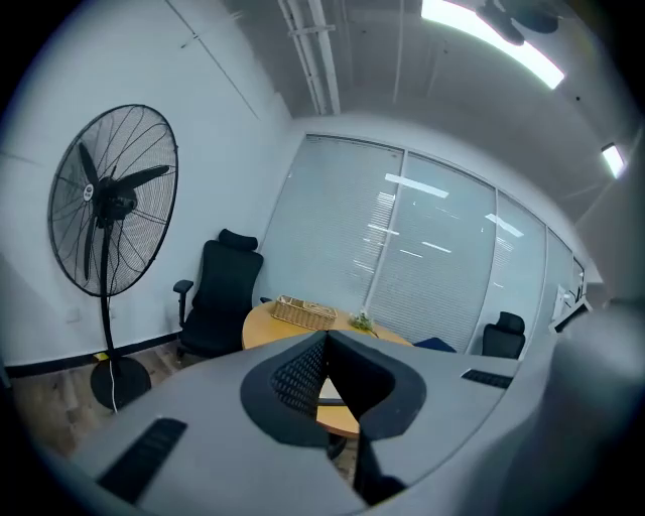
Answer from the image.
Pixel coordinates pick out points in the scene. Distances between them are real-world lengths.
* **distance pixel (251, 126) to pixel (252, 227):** 927 millimetres
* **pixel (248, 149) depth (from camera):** 1090 millimetres
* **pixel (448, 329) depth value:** 1012 millimetres
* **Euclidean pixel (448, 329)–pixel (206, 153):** 2327 millimetres
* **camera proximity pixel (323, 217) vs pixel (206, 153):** Pixel (206, 153)
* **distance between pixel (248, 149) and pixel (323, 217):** 907 millimetres
